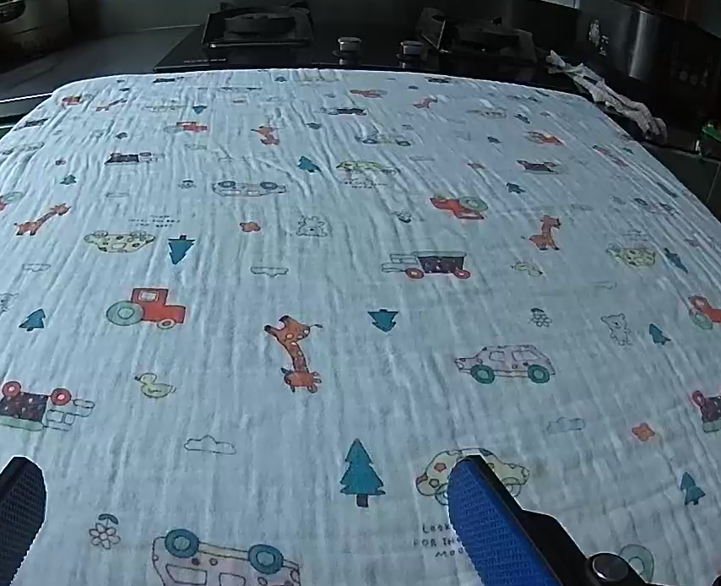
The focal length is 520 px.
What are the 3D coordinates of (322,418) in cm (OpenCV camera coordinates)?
(-1.6, 5.6, 22.8)

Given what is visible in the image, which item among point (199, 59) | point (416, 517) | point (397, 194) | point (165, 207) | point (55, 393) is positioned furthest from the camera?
point (199, 59)

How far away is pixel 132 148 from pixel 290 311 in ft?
0.932

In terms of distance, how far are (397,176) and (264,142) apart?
13.2 cm

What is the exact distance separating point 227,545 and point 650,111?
94.3 cm

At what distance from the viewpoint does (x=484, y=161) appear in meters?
0.464

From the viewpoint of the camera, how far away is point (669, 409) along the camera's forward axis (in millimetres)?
248

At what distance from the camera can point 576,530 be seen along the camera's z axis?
192 millimetres

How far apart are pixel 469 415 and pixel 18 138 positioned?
1.820 ft

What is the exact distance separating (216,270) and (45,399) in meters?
0.129

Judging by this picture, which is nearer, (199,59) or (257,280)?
(257,280)

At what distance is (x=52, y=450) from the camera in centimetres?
19.4

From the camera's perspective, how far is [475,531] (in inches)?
4.02

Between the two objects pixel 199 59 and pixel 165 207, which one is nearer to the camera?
pixel 165 207

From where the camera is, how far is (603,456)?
22.3 cm

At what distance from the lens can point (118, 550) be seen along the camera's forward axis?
164 millimetres

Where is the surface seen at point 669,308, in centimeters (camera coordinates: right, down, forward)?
(22.0, 0.8, 31.9)

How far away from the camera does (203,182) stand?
39.3 centimetres

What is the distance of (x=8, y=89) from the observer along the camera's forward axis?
0.711 m

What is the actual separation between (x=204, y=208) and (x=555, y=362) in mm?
258

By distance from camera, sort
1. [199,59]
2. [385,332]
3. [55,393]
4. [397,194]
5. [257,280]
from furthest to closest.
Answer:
[199,59] → [397,194] → [257,280] → [385,332] → [55,393]

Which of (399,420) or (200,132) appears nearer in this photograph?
(399,420)

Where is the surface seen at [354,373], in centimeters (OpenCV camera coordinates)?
(-0.3, 3.9, 25.1)
